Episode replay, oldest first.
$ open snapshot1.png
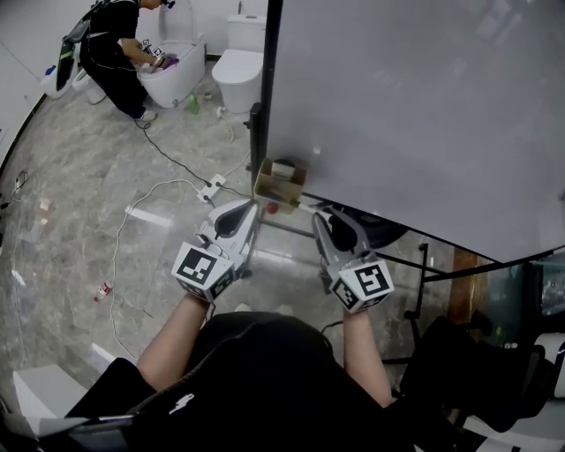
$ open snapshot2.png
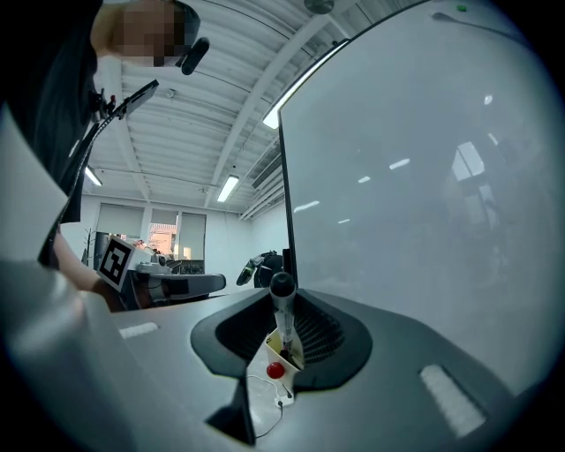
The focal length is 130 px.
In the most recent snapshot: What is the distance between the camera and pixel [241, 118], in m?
1.30
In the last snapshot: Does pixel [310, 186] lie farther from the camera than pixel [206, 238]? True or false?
False.
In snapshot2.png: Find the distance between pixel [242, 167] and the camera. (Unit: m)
2.50
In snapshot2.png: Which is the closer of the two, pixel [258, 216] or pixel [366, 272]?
pixel [366, 272]
